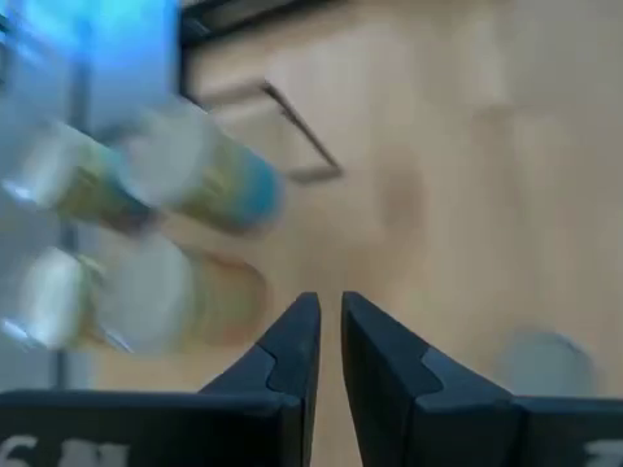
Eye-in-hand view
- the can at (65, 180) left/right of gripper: left
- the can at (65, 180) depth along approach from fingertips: 0.19 metres
